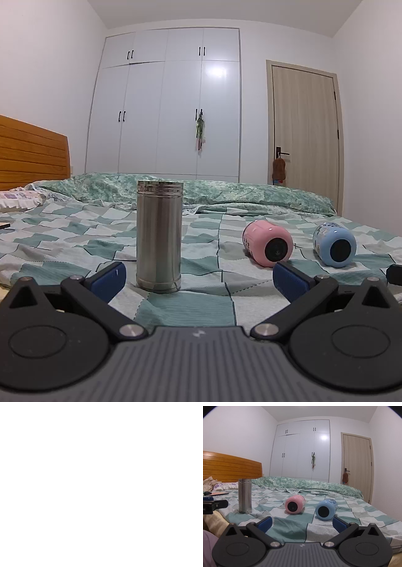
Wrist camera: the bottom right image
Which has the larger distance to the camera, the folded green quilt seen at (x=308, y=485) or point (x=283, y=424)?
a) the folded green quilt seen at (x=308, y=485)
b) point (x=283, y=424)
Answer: b)
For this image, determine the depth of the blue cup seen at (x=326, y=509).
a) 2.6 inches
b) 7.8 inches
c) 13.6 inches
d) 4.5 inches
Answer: c)
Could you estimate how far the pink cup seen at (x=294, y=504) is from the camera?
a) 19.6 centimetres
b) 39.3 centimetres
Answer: b)
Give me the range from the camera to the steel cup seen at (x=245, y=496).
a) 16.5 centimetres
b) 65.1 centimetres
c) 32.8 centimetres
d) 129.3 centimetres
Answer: c)
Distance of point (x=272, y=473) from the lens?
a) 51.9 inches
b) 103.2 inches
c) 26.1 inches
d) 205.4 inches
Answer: b)
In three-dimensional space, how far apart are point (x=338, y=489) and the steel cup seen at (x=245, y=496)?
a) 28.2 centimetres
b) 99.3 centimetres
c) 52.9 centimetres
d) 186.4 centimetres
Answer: b)
